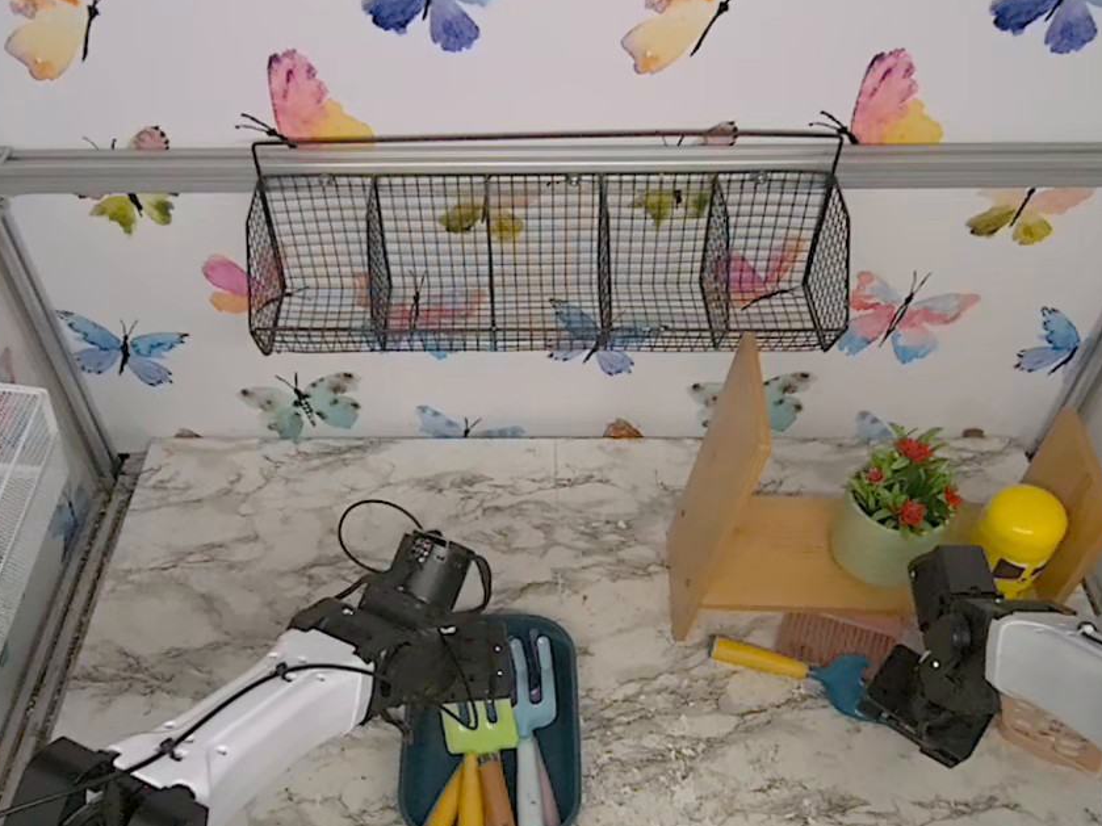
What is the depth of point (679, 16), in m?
0.879
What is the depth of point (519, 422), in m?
1.266
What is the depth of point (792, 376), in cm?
120.2
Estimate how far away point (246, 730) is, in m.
0.541
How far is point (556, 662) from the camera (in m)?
1.002
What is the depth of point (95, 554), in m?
1.186
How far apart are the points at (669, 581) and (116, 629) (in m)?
0.610
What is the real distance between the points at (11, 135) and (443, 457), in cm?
56.1
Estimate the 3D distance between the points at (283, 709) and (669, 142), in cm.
69.9
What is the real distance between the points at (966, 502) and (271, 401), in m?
0.794
